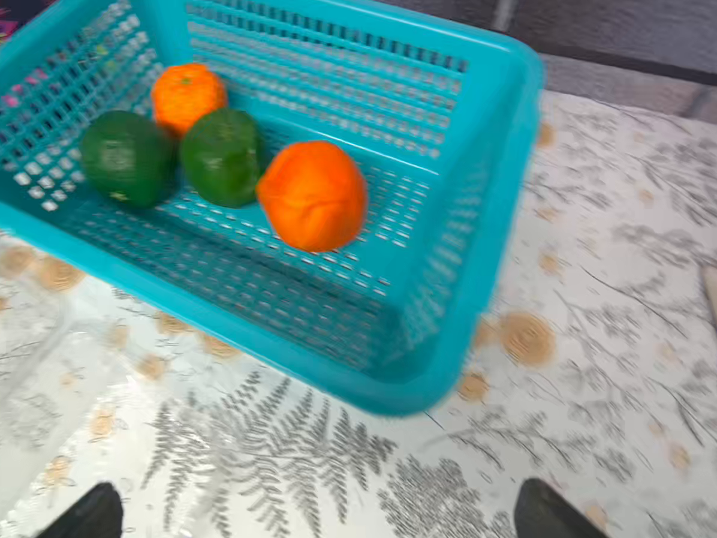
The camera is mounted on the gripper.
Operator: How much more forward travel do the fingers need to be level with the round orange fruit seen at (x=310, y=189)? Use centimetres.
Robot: Approx. 20.8 cm.
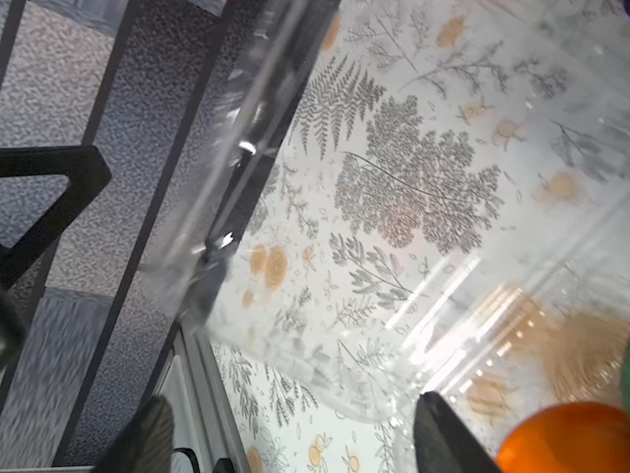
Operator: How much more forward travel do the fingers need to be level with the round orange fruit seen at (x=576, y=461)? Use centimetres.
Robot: Approx. 1.5 cm.
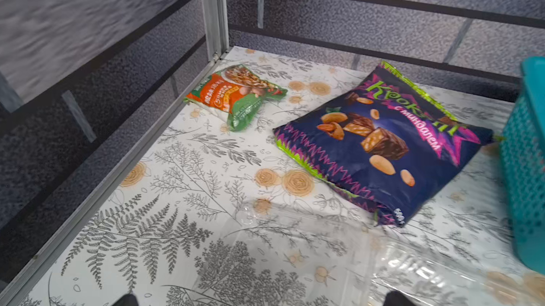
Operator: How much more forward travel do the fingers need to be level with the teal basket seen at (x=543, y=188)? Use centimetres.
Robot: Approx. 13.8 cm.
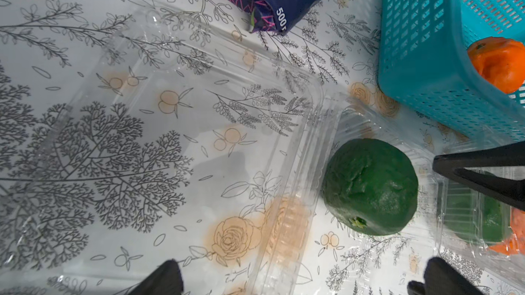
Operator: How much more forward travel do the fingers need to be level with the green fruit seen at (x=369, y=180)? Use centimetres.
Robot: Approx. 7.4 cm.
